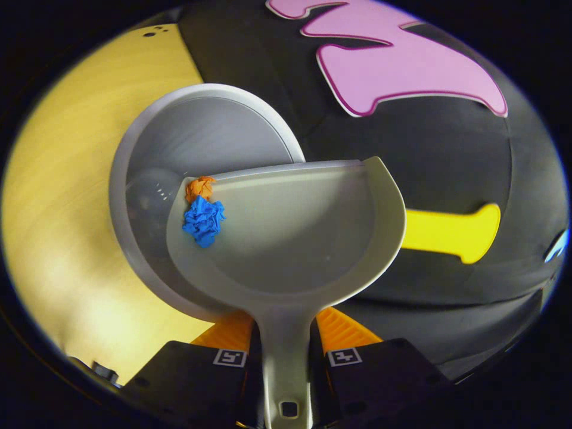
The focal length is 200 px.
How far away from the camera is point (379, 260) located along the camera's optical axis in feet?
0.426

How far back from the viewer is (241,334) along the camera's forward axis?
0.090 m

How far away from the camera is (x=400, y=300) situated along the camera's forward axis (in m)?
0.448

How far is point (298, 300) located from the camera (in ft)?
0.430

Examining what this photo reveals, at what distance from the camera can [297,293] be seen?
14.4cm

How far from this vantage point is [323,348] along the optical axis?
0.239 feet

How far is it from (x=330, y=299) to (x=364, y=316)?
51.3 centimetres

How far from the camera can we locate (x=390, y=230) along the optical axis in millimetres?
141

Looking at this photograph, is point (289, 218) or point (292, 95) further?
point (292, 95)

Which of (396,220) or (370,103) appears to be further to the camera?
(370,103)

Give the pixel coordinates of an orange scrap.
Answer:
(200, 187)

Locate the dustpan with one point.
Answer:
(289, 238)

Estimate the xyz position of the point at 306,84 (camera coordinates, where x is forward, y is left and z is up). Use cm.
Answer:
(26.3, -3.7, 26.1)

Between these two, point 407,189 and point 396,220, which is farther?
point 407,189

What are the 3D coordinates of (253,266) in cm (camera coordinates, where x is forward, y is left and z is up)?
(15.9, 2.8, -5.2)

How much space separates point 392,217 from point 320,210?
6.6 cm

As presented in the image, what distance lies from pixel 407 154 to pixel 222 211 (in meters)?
0.320

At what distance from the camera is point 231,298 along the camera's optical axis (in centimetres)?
12.6

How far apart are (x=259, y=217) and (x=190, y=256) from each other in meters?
0.074

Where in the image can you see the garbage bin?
[139, 148]
